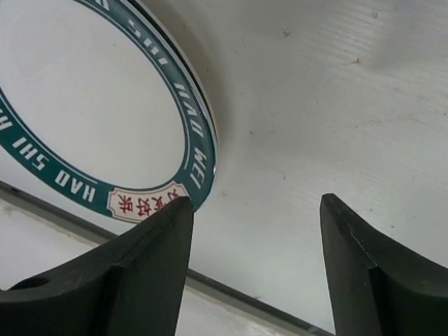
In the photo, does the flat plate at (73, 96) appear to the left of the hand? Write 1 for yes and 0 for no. 1
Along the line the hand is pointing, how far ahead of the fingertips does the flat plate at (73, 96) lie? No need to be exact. 0.10 m
